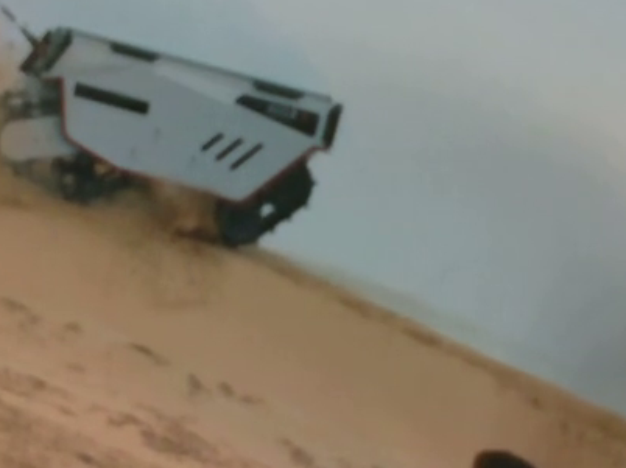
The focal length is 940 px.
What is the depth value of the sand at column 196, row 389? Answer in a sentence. The z-distance from the camera to the sand at column 196, row 389 is 14.7cm.
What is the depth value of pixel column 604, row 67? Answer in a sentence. The z-distance from the camera to pixel column 604, row 67 is 13.3cm.
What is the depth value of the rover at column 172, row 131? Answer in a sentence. The z-distance from the camera to the rover at column 172, row 131 is 14.9cm.
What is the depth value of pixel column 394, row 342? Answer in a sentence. The z-distance from the camera to pixel column 394, row 342 is 14.0cm.
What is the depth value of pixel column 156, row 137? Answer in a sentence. The z-distance from the camera to pixel column 156, row 137 is 15.0cm.
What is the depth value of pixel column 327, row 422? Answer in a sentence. The z-distance from the camera to pixel column 327, row 422 is 14.2cm.
